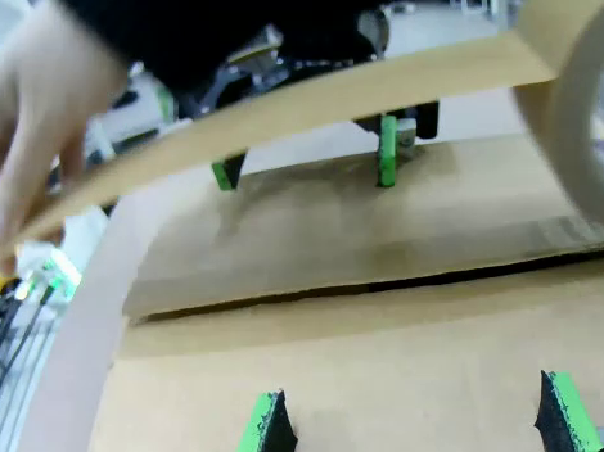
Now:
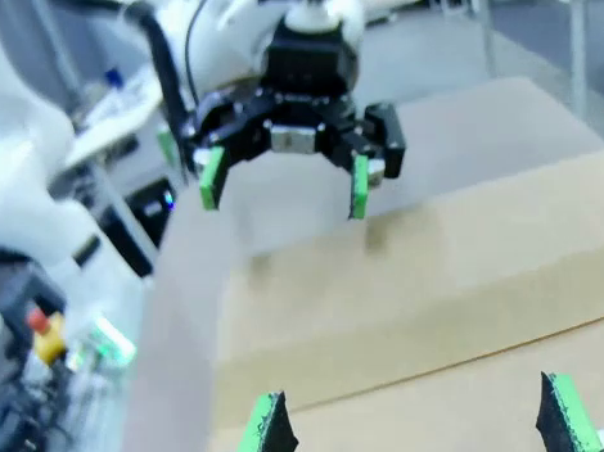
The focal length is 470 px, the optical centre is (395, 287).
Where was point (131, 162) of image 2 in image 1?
[128, 114]
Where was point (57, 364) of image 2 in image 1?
[8, 294]
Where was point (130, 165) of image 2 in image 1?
[126, 116]
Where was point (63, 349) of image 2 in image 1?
[16, 280]
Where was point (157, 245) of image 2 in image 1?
hidden
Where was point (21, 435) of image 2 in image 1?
out of view
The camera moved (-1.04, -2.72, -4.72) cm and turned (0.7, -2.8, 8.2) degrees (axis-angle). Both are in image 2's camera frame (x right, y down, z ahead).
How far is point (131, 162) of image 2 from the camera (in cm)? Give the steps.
Match in image 1: (128, 114)
Lens distortion: too large to triangulate
Depth: about 285.4 cm
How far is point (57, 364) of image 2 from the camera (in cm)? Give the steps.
Match in image 1: (8, 294)
Lens distortion: too large to triangulate
Depth: about 67.5 cm
